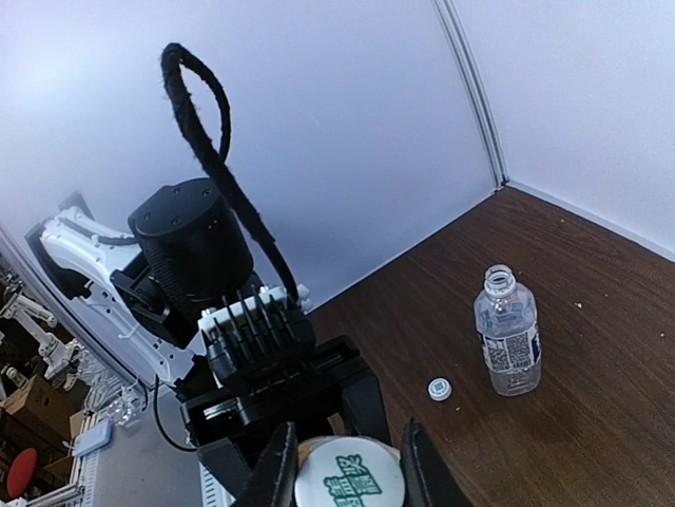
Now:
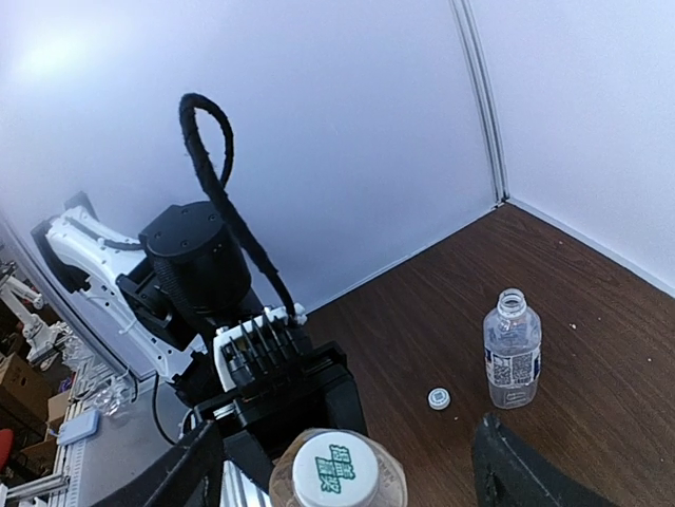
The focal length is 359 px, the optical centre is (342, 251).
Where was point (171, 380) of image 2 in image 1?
[173, 385]
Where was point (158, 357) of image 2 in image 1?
[160, 362]
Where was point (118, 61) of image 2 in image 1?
[103, 78]
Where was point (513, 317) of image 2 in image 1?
[501, 295]
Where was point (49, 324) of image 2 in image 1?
[64, 342]
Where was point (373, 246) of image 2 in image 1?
[372, 240]
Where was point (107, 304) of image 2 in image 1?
[108, 311]
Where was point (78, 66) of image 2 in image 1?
[66, 86]
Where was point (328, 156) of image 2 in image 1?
[316, 153]
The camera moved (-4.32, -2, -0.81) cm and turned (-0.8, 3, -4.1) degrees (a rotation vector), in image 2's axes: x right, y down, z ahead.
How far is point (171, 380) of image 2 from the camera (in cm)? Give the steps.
Same point in image 1: (173, 385)
Lens distortion: too large to triangulate
Depth ≈ 46.3 cm
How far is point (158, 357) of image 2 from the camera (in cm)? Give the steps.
Same point in image 1: (160, 362)
Lens distortion: too large to triangulate
Depth ≈ 46.2 cm
